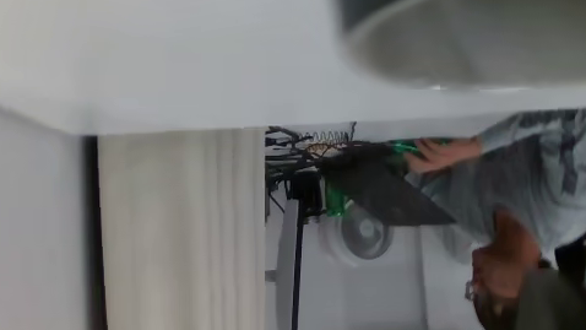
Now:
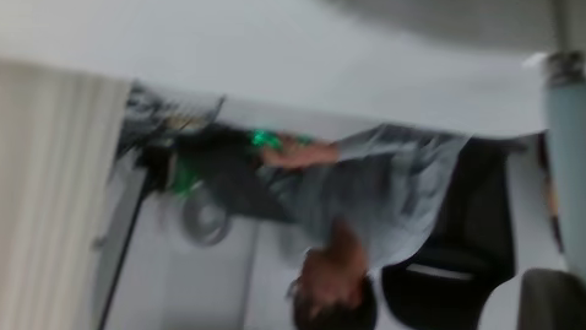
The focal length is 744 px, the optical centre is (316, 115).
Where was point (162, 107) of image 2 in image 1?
[299, 139]
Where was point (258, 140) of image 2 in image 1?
[398, 148]
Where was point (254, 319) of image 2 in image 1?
[437, 320]
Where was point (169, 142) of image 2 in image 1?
[314, 169]
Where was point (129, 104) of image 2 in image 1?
[268, 144]
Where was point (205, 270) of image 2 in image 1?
[377, 281]
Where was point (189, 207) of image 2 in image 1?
[347, 225]
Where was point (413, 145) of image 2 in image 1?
[557, 123]
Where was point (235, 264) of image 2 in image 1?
[406, 270]
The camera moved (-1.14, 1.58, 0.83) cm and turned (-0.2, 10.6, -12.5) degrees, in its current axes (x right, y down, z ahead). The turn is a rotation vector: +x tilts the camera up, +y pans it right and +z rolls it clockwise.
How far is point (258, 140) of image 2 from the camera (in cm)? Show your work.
Same point in image 1: (398, 148)
Lens distortion: small
Corrected for the turn = (398, 148) rotated by (0.2, -10.6, 12.5) degrees = (252, 147)
Parallax in y = 147 − 140 = 7 px, too small to triangulate
Estimated depth ≈ 161.0 cm
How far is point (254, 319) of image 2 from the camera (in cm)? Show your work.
Same point in image 1: (437, 320)
Lens distortion: small
Corrected for the turn = (437, 320) rotated by (0.2, -10.6, 12.5) degrees = (253, 322)
Parallax in y = 322 − 319 = 3 px, too small to triangulate
Estimated depth ≈ 296.5 cm
